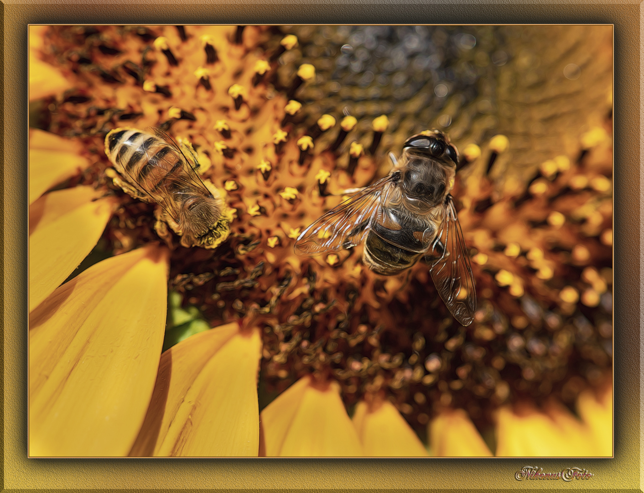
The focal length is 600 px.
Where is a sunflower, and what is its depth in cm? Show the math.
Location: (330, 310)
Opposite edges: (33, 251), (610, 242)
Apparent size = √((610 − 33)² + (251 − 242)²) = 577 px
Physical size ≈ 4.6 cm
Depth = focal length × physical size / apparent size = 600 × 4.6 / 577 = 4.8 cm
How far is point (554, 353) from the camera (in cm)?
4.9
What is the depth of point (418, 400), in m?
0.049
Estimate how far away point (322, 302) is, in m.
0.048
